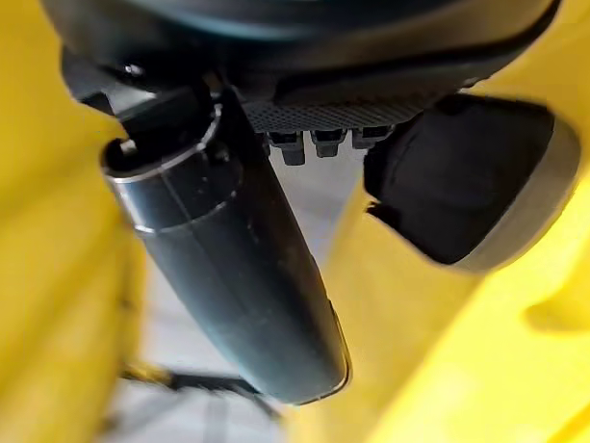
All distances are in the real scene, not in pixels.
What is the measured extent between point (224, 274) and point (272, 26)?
45mm

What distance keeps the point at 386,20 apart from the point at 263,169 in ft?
0.110

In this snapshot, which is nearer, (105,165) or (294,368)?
(105,165)

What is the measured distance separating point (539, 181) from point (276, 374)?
21.4 cm

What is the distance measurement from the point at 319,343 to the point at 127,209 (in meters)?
0.059

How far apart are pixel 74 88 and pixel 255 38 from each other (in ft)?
0.110

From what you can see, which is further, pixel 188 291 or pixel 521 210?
pixel 521 210

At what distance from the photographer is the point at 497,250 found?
8.54 inches

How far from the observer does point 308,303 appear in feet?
0.246

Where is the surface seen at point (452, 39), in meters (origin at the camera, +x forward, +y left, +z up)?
(0.048, -0.025, 0.029)

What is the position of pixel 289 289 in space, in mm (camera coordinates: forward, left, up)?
(69, 1, -16)

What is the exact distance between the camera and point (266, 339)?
0.072 meters

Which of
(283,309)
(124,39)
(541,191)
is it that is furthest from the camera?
(541,191)

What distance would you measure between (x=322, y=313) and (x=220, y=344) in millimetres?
28

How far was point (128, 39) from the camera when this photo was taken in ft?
0.151

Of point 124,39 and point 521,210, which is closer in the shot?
point 124,39

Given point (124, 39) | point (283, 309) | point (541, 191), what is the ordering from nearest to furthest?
point (124, 39), point (283, 309), point (541, 191)

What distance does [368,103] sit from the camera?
6.6 centimetres

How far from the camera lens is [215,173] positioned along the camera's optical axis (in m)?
0.054

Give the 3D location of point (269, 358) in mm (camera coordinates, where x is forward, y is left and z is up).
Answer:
(76, 7, -36)

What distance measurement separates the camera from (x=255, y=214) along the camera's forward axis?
0.199 feet

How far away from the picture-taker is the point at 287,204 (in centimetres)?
7.2

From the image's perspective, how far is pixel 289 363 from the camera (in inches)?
3.09
